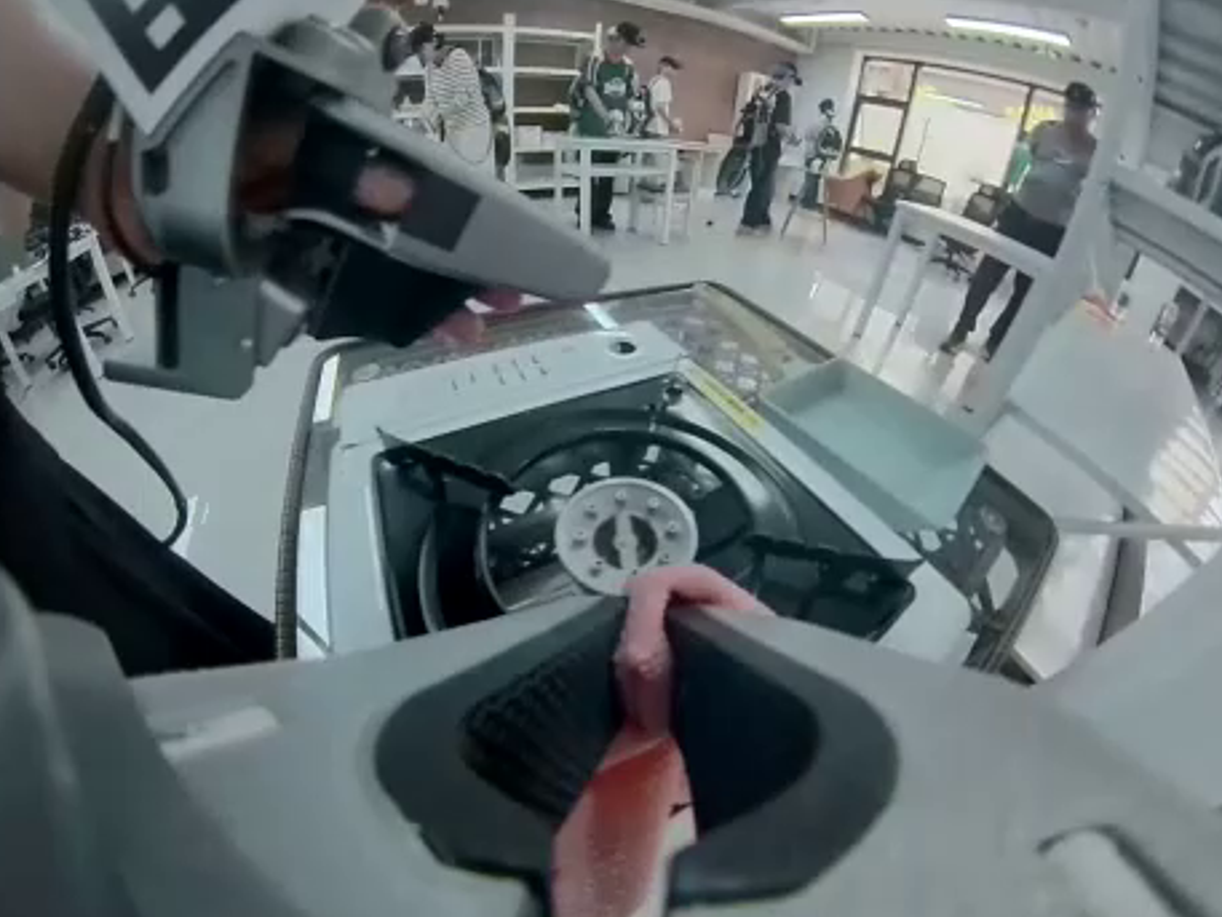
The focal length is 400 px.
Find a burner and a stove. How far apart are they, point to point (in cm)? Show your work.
Burner: at (621, 525), depth ~ 19.8 cm
Stove: at (496, 482), depth ~ 18.4 cm
Gap in the image plane ~ 6.4 cm
Depth gap = 19.8 - 18.4 = 1.4 cm
Straight-line distance = sqrt(gap in the image plane**2 + depth gap**2) = sqrt(6.4**2 + 1.4**2) = 6.6 cm
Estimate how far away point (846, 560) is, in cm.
16.4
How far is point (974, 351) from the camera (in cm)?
219.9
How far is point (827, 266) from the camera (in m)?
3.176
